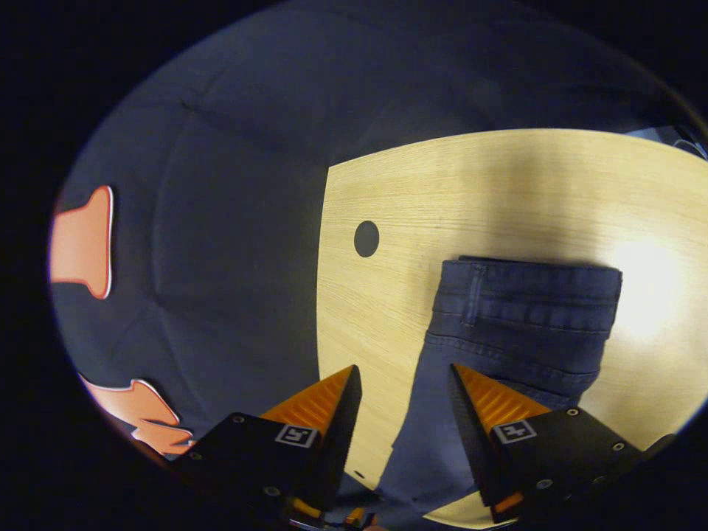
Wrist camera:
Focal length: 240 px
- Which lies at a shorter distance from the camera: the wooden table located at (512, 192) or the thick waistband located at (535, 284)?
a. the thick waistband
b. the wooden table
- a. the thick waistband
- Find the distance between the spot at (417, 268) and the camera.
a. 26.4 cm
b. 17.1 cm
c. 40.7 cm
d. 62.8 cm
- a. 26.4 cm
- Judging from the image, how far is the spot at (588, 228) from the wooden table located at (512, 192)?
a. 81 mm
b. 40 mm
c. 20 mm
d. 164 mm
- a. 81 mm
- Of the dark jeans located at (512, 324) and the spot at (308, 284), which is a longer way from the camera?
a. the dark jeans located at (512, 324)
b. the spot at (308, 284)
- b. the spot at (308, 284)
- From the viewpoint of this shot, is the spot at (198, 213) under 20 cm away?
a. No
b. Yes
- a. No
